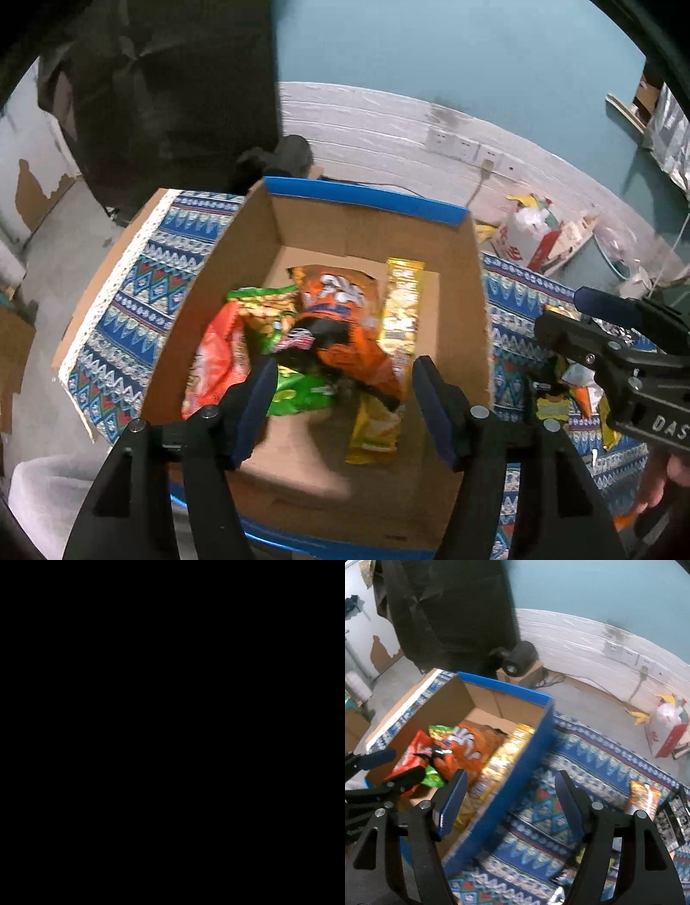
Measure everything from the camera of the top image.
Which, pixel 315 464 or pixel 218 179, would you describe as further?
pixel 218 179

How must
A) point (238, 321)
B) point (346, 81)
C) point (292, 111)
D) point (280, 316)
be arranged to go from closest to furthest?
point (238, 321) < point (280, 316) < point (346, 81) < point (292, 111)

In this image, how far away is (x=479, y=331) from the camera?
0.18 metres

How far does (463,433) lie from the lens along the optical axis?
6.8 cm

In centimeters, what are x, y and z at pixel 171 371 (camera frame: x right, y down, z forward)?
(-13.0, 6.2, 16.4)

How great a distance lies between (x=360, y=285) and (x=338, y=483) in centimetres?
19.2

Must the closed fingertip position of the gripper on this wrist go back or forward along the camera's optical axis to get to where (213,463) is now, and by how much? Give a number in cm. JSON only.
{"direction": "back", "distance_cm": 7.8}

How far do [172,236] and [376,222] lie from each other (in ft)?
1.04

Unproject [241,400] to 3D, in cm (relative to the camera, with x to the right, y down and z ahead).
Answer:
(-3.5, 3.8, 8.1)

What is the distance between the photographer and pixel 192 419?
0.07 m

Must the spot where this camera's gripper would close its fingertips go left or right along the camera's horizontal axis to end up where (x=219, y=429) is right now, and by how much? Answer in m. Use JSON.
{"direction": "left", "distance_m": 0.038}

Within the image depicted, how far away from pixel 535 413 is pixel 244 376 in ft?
1.04

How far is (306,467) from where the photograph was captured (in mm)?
209

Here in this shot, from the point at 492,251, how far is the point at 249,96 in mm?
956

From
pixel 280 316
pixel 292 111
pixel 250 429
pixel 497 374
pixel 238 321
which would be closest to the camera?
pixel 250 429

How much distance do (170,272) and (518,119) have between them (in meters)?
0.93

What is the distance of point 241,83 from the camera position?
505mm

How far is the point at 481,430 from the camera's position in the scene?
6.3 centimetres

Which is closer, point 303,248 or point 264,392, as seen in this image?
point 264,392

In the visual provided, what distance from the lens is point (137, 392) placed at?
22.1 centimetres

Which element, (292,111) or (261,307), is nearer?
(261,307)

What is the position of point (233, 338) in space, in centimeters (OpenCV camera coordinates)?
(-8.8, 3.9, 19.8)

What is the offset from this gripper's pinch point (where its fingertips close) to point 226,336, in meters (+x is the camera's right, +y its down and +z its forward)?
(-0.092, 0.001, 0.063)

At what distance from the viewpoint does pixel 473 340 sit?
0.19 meters

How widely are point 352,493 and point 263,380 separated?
0.620 ft

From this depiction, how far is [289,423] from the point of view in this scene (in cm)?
23.0

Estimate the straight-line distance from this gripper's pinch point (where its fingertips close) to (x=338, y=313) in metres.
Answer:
0.06
